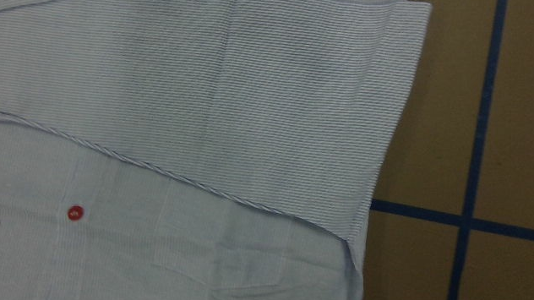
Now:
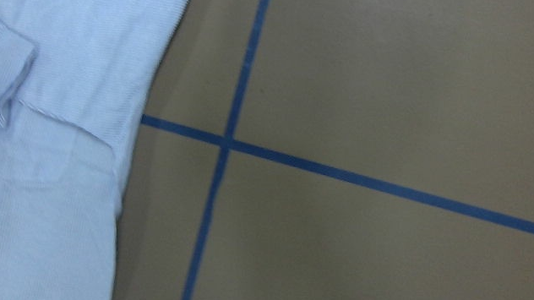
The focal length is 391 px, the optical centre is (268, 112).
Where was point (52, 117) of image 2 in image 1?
[263, 209]
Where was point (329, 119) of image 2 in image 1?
out of view
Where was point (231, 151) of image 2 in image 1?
[471, 231]
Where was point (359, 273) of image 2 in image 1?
out of view
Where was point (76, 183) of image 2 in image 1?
[299, 286]
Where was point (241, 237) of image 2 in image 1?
out of view
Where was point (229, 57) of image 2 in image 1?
[459, 128]
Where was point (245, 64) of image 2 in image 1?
[478, 136]
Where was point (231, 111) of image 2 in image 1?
[469, 188]
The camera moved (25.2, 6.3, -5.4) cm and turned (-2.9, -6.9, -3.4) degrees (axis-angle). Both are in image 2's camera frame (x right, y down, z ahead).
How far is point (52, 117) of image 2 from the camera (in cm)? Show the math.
In image 1: (263, 209)
Lens distortion: small
With the camera's turn undone = (263, 209) rotated by (2.9, 6.9, 3.4) degrees = (305, 190)
Parallax in x = 305 - 52 = 253 px
Pixels from centre = 305 - 268 = 37 px
Depth = (focal length × move right - pixels from centre × move ahead) / parallax = (391 × 25.2 - 37 × (-5.4)) / 253 = (9853.2 - (-199.8)) / 253 = 10053 / 253 = 39.7 cm
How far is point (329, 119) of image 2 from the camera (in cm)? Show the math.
In image 1: out of view, so can't triangulate
Depth ≈ 37.0 cm
